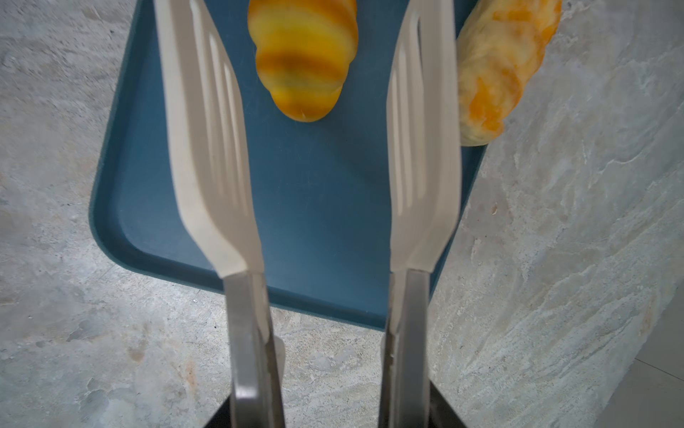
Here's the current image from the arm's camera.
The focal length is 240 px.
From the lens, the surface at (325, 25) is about 13.5 cm away.
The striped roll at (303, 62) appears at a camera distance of 14.0 cm.
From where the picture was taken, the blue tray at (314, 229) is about 19.8 cm away.
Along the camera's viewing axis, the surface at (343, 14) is 13.8 cm out.
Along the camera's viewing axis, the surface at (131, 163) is 16.4 cm out.
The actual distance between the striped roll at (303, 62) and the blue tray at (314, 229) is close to 10.8 cm.
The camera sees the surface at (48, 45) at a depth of 14.8 cm.
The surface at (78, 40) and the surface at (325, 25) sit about 15.6 cm from each other.
